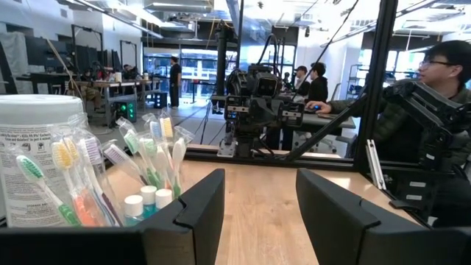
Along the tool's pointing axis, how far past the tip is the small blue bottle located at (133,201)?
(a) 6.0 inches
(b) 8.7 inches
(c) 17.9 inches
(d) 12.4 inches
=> a
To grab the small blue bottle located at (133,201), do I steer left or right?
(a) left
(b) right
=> a
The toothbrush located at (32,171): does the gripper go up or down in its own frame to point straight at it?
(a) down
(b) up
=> a
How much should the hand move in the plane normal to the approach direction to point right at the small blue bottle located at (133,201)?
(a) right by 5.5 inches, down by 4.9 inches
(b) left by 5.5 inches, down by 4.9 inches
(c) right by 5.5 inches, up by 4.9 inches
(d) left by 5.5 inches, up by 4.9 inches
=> b
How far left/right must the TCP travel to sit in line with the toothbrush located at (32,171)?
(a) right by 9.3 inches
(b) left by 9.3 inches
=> b
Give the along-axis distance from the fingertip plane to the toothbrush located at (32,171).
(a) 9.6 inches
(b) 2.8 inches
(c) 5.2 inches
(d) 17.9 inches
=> c
